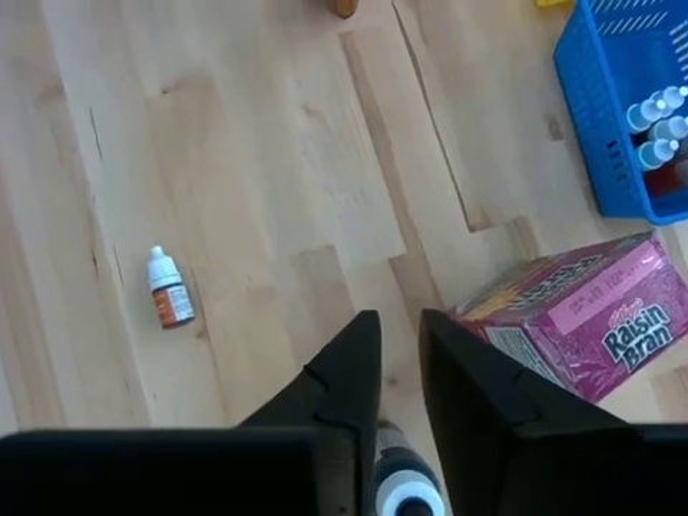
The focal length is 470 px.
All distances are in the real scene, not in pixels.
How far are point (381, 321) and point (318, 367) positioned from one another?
8.64 inches

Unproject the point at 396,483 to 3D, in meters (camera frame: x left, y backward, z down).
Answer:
(-0.022, -0.197, 0.096)

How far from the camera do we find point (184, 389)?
0.281m

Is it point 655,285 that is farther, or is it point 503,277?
point 503,277

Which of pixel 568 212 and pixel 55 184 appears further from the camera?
pixel 568 212

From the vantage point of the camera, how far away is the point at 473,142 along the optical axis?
31.1 centimetres

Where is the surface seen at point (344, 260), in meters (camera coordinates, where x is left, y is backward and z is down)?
(-0.001, -0.296, 0.001)

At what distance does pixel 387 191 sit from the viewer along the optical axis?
0.994 ft

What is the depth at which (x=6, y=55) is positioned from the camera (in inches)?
11.66

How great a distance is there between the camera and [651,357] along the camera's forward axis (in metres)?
0.175

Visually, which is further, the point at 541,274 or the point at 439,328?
the point at 541,274

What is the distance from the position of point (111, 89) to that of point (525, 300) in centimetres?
27.6

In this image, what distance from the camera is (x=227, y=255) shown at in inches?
11.47

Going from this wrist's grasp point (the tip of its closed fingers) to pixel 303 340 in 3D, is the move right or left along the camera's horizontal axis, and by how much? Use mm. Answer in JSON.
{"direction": "left", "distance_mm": 40}

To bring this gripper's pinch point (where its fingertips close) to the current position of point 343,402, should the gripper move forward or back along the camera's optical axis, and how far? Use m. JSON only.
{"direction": "back", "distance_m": 0.043}

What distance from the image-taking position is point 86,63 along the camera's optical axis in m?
0.299

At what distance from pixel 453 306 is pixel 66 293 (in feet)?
0.771

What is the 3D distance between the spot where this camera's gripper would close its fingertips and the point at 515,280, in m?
0.176

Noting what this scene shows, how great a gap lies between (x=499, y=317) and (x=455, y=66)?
0.192 metres

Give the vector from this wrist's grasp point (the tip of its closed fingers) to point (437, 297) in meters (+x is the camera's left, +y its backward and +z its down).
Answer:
(-0.045, -0.189, 0.007)

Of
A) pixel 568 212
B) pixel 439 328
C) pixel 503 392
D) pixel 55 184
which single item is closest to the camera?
pixel 503 392

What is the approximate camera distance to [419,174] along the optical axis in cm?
30.6

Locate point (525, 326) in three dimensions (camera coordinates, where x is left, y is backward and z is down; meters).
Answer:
(-0.071, -0.179, 0.027)

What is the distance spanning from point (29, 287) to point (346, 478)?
29.5 cm

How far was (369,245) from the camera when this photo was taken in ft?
0.978

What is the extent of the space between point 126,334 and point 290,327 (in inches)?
3.78

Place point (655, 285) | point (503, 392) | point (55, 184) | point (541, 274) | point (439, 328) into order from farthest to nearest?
point (55, 184) > point (541, 274) > point (655, 285) > point (439, 328) > point (503, 392)
